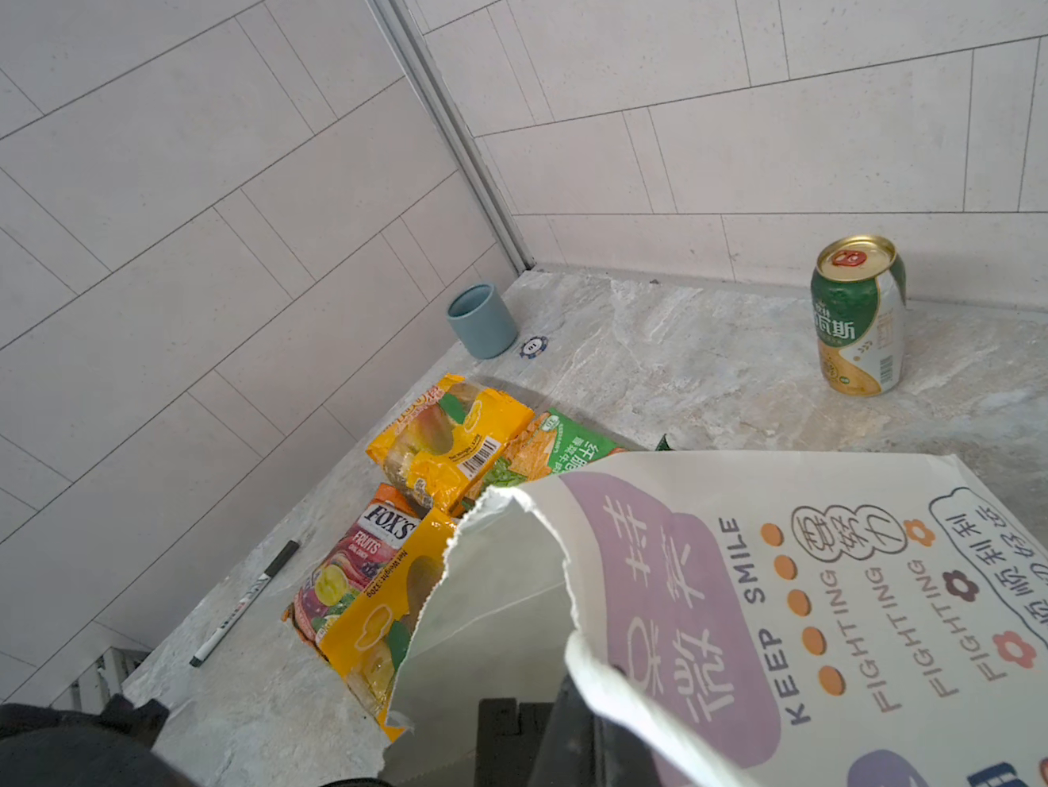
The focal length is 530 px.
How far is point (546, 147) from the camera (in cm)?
72.0
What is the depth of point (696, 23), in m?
0.49
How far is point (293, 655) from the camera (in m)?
0.52
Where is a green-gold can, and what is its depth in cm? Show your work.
Location: (861, 268)
Edge pixels: (858, 236), (858, 395)
Size in the image = 395 - 236 = 159 px
Real size ≈ 12.0 cm
Distance = focal length · real size / size in the image = 530 · 12.0 / 159 = 40.0 cm
